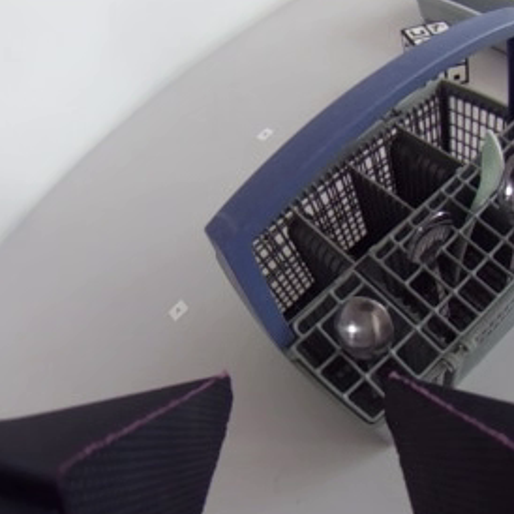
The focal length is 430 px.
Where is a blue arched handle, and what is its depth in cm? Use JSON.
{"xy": [308, 156], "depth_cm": 14.9}
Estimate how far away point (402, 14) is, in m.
0.559
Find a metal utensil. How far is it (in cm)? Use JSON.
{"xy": [361, 319], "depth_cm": 20.6}
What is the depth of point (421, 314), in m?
0.219
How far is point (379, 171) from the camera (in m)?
0.310
